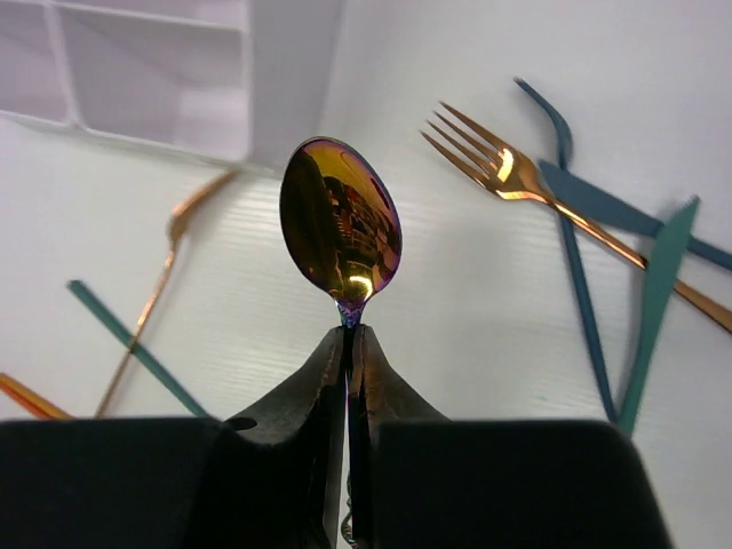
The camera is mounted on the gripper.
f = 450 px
The actual distance between the surface at (392, 414) and the surface at (286, 304) is close to 20.1 centimetres.
Between the surface at (373, 271) and the surface at (193, 284), the distance is 18.7 centimetres.
The camera is separated from the surface at (286, 304) by 27.2 centimetres.
The camera sees the surface at (364, 182) at a depth of 13.2 centimetres.
The camera sees the surface at (355, 89) at a depth of 25.2 centimetres.
The range from the camera to the surface at (392, 414) is 7.8 centimetres.
In the real scene, the surface at (355, 89) and the surface at (364, 182) are separated by 14.3 centimetres, point to point.
Comparing how far the surface at (373, 271) and the surface at (687, 384) are from the camera, the farther is the surface at (687, 384).
